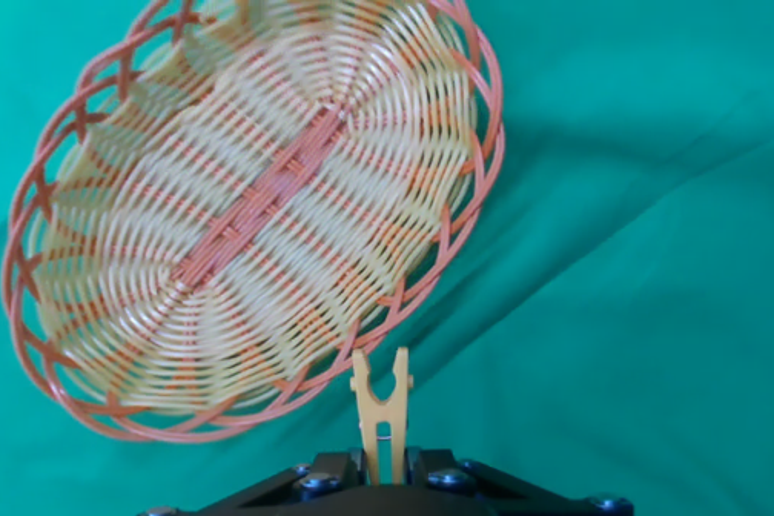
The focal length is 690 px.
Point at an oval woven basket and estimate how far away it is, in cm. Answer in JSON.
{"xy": [260, 177], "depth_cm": 29.5}
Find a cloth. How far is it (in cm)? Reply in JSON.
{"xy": [642, 335], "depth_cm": 32.2}
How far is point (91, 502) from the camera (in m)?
0.314
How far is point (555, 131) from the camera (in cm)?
30.6
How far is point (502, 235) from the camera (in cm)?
31.0
